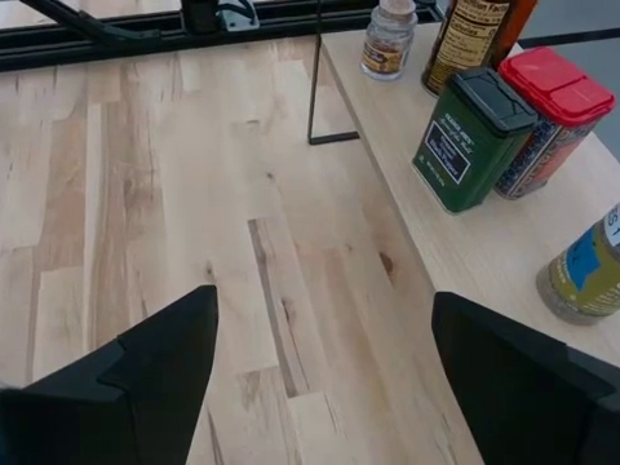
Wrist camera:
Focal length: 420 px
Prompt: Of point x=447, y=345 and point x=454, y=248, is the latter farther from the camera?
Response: Yes.

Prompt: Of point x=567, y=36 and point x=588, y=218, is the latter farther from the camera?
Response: No.

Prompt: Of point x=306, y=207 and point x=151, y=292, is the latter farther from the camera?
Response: No.

